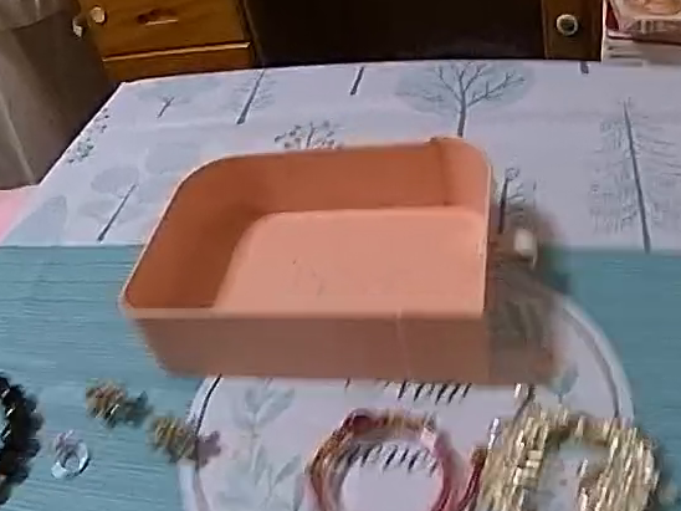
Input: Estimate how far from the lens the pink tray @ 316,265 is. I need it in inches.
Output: Approximately 16.3in.
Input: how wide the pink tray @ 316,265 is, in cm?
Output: My estimate is 18.1cm.
